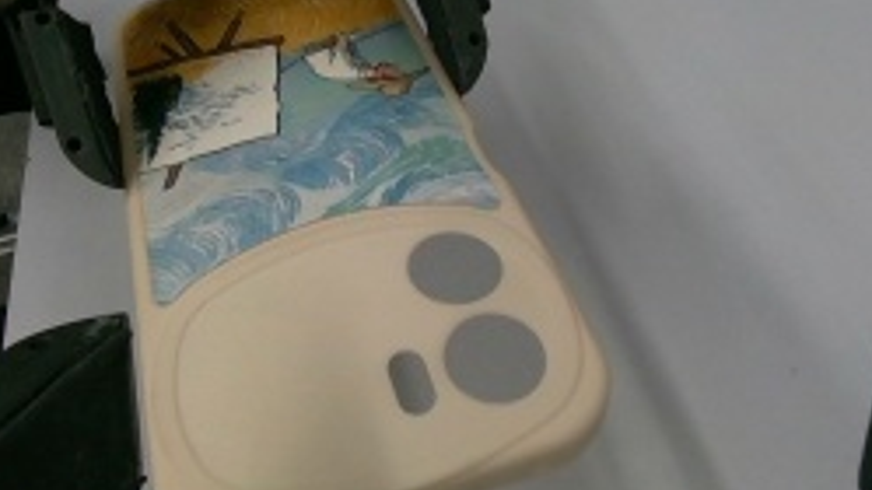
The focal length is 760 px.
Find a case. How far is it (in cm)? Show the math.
Location: (358, 337)
Opposite edges: (138, 307), (501, 179)
Size in pixels = sqrt((501 - 138)^2 + (307 - 179)^2) = 385 px
Real size: about 7.8 cm
Distance = focal length * real size / size in pixels = 760 * 7.8 / 385 = 15.4 cm
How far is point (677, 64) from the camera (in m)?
0.316
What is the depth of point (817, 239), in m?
0.254
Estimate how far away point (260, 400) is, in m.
0.134
